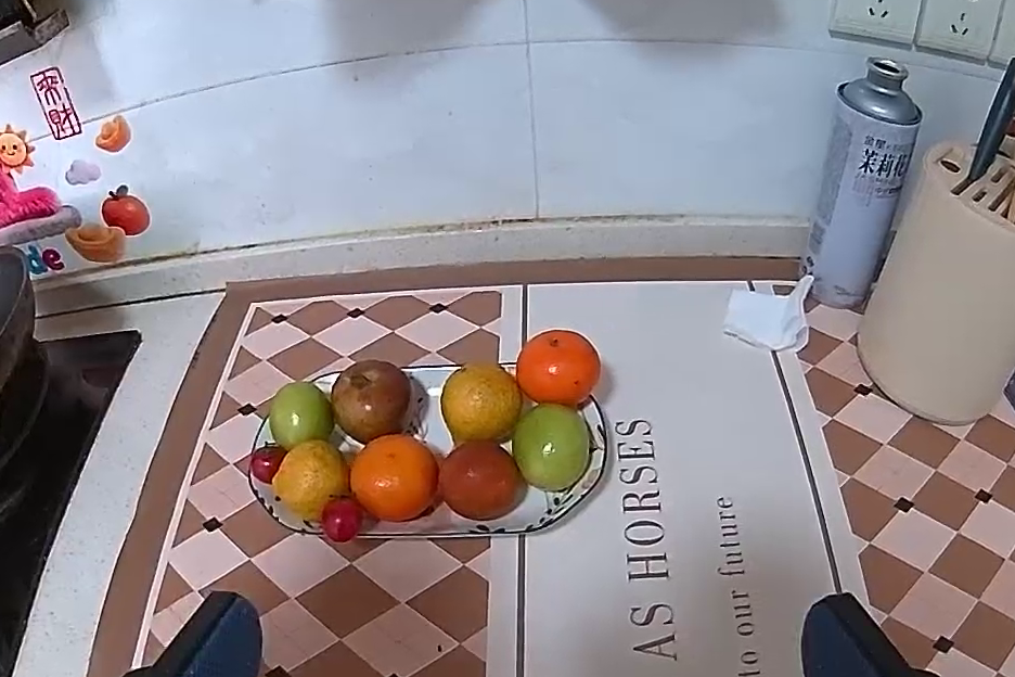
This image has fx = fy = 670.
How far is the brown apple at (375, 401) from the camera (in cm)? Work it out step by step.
Actual span: about 6.1 cm
Endpoints: (331, 401), (410, 401)
Span in pixels = 410 - 331 = 79 px
Depth = focal length * actual span / span in pixels = 670 * 6.1 / 79 = 51.7 cm
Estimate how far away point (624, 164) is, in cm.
60.7
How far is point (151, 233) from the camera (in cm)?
64.8
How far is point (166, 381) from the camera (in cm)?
61.0
